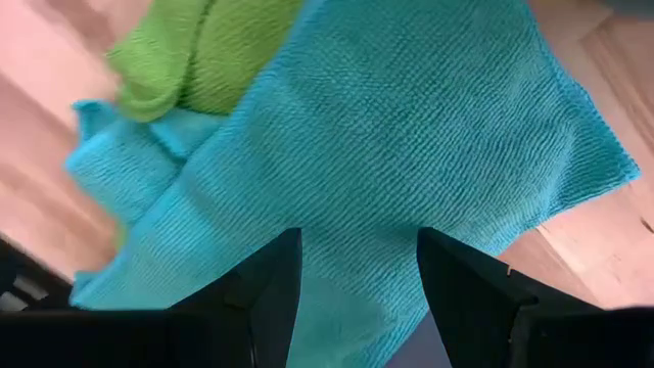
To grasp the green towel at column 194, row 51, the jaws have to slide left.
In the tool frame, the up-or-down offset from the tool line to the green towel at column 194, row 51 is 0.059 meters up.
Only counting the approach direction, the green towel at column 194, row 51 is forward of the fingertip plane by 0.037 meters.
